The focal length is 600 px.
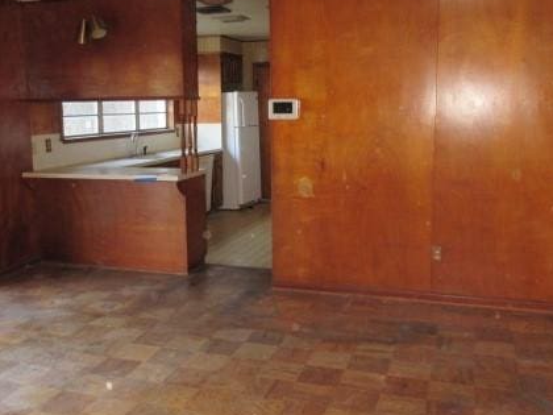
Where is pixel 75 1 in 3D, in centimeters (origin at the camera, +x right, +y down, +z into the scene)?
(-162, -166, 474)

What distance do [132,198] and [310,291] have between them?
5.49ft

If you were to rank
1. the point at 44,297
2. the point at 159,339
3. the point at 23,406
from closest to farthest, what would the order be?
the point at 23,406, the point at 159,339, the point at 44,297

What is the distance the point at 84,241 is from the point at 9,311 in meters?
1.17

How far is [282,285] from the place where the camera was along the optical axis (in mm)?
4515

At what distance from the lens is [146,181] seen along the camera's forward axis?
15.9ft

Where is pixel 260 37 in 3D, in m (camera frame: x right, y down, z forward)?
(-0.23, -2.33, 8.16)

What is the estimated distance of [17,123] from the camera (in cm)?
501

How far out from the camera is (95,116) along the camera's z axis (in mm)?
6284

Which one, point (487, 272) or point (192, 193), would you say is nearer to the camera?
point (487, 272)

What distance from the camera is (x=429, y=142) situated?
4.06 meters

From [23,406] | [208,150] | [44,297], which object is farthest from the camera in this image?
[208,150]

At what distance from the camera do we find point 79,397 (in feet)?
9.44

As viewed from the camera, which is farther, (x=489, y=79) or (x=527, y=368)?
(x=489, y=79)

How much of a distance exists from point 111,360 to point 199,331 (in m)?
0.61

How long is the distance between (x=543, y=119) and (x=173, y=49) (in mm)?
2685

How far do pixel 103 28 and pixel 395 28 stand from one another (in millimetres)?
2219

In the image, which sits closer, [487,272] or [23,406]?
[23,406]

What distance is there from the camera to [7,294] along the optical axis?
443 centimetres

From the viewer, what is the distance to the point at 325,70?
4.16m

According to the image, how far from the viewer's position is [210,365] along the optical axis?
10.6ft

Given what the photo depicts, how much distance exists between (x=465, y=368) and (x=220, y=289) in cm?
194

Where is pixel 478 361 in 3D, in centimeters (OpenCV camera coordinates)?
(109, 83, 330)
